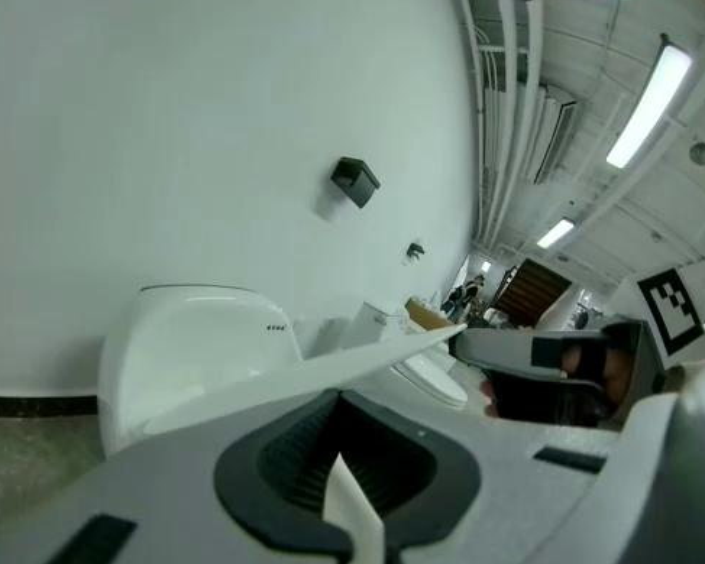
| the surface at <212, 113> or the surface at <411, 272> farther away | surface at <411, 272> |
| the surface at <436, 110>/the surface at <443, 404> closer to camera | surface at <443, 404> |
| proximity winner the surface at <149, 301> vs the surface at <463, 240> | surface at <149, 301> |
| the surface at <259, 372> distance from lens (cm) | 44.6 |
